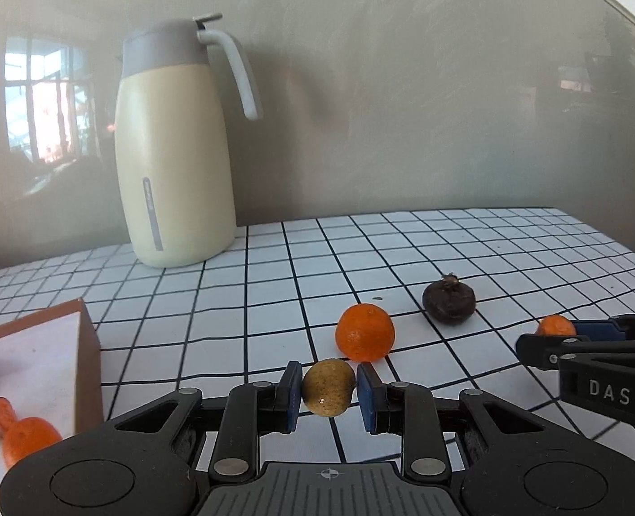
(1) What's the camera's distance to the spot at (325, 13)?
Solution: about 39.1 cm
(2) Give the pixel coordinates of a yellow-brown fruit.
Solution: (329, 388)
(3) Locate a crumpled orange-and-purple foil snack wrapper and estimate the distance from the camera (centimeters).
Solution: not in this picture
